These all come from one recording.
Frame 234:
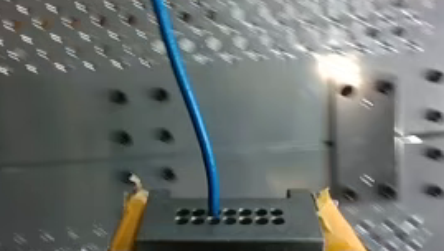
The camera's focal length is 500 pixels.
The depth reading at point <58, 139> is 36.6 centimetres.
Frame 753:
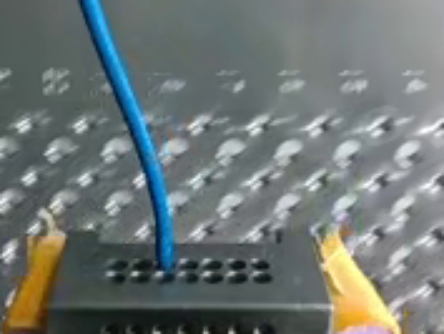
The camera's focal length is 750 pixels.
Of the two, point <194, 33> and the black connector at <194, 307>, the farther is point <194, 33>.
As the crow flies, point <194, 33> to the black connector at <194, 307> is 15.3 centimetres.
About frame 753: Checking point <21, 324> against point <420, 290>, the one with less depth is point <21, 324>.
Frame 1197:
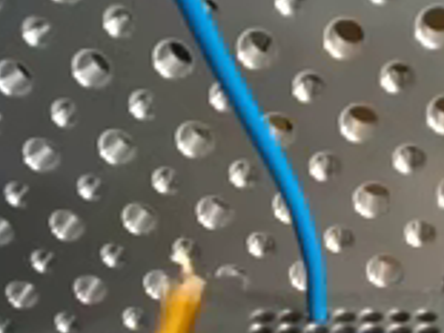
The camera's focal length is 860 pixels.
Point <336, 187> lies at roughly 20.3 centimetres from the camera.
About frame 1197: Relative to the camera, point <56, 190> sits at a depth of 22.4 centimetres.
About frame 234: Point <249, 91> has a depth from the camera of 37.4 centimetres.
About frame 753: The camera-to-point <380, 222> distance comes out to 26.7 centimetres.
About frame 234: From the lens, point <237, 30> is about 36.6 centimetres away.
